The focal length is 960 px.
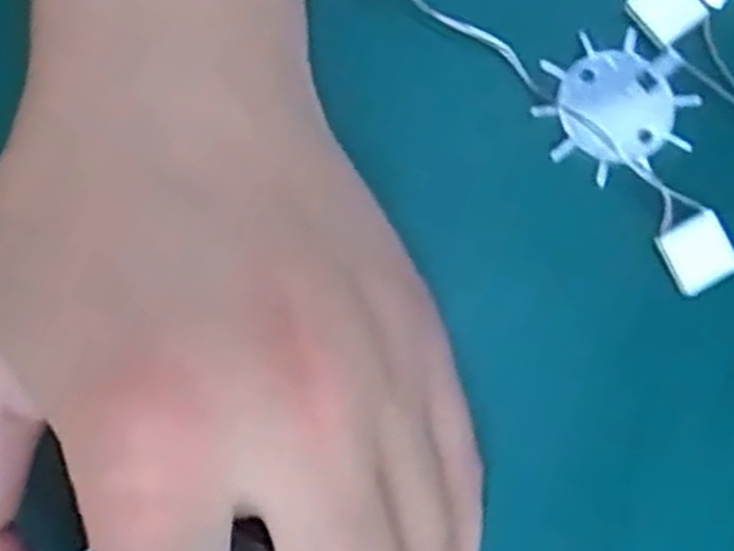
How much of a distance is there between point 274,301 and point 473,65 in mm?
102

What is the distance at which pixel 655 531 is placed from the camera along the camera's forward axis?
24.1 centimetres

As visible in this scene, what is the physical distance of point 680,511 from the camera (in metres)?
0.237

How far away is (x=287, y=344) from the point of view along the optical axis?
0.566 ft

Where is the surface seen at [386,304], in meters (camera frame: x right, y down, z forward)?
(0.004, 0.006, 0.190)

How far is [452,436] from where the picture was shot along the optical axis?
0.651ft

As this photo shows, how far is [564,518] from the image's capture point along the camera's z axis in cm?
25.1

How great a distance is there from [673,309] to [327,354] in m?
0.101

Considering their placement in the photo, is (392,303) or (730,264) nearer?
(392,303)

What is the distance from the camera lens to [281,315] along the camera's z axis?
174 mm

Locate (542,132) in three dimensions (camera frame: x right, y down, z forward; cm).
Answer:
(4.5, -3.6, 24.0)

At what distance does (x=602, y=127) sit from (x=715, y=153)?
29mm

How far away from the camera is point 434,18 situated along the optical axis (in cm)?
24.5

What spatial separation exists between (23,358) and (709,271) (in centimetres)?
15.5

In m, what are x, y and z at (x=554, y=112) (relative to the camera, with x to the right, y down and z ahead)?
(0.047, -0.041, 0.238)

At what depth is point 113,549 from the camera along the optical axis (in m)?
0.158

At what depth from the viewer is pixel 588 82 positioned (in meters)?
0.240

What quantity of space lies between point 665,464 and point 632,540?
22 mm

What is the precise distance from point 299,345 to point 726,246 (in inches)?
4.55
